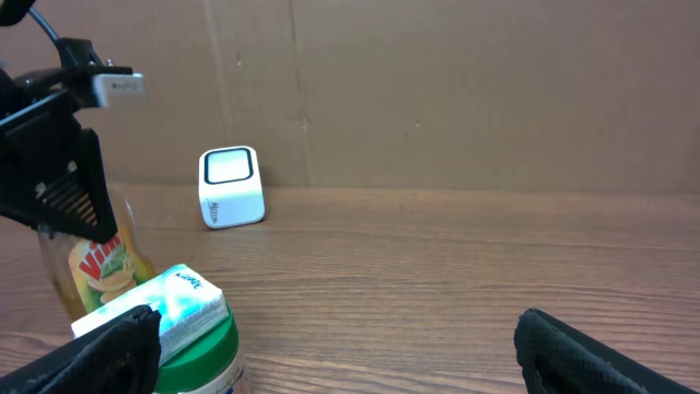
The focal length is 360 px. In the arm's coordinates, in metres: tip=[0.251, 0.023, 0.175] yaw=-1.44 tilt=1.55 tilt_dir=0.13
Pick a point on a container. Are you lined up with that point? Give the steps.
Container: pixel (95, 271)
Spot straight below the gripper: below the picture
Gap right in the picture: about -0.183 m
Gap up in the picture: about 0.131 m
Picture right, in the arm's axes = (cos(yaw), sin(yaw)) = (cos(-1.44), sin(-1.44)) = (0.130, -0.991)
Picture up, in the arm's axes = (-sin(yaw), cos(yaw)) = (0.991, 0.130)
Move = gap right * picture right + gap up * picture up = -0.183 * (0.130, -0.991) + 0.131 * (0.991, 0.130) = (0.106, 0.198) m
New position = tip + move = (0.251, 0.023) + (0.106, 0.198) = (0.357, 0.221) m
Distance to move = sqrt(0.106^2 + 0.198^2) = 0.225 m
Lined up (within 0.02 m)? 0.225 >= 0.02, so no
